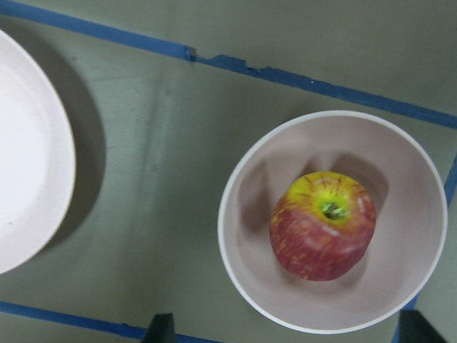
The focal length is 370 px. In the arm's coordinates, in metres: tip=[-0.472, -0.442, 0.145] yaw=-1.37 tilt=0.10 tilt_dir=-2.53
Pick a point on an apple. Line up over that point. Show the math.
Apple: at (322, 226)
Going straight down, the gripper lands at: (263, 227)
Offset right in the image ≈ 0.036 m
Offset up in the image ≈ 0.015 m
Image right, in the arm's axes = (cos(yaw), sin(yaw)) = (cos(-1.37), sin(-1.37)) = (0.199, -0.980)
Image up, in the arm's axes = (-sin(yaw), cos(yaw)) = (0.980, 0.199)
Move = offset right * image right + offset up * image up = 0.036 * (0.199, -0.980) + 0.015 * (0.980, 0.199) = (0.022, -0.032) m
New position = tip + move = (-0.472, -0.442) + (0.022, -0.032) = (-0.450, -0.474) m
Length of the move = sqrt(0.022^2 + (-0.032)^2) = 0.039 m
Lined up before the move (within 0.02 m)? 0.039 >= 0.02, so no
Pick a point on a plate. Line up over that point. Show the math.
Plate: at (37, 152)
Going straight down, the gripper lands at: (263, 227)
Offset right in the image ≈ -0.174 m
Offset up in the image ≈ 0.062 m
Image right, in the arm's axes = (cos(yaw), sin(yaw)) = (cos(-1.37), sin(-1.37)) = (0.199, -0.980)
Image up, in the arm's axes = (-sin(yaw), cos(yaw)) = (0.980, 0.199)
Move = offset right * image right + offset up * image up = -0.174 * (0.199, -0.980) + 0.062 * (0.980, 0.199) = (0.026, 0.183) m
New position = tip + move = (-0.472, -0.442) + (0.026, 0.183) = (-0.446, -0.259) m
Length of the move = sqrt(0.026^2 + 0.183^2) = 0.185 m
Lined up before the move (within 0.02 m)? 0.185 >= 0.02, so no
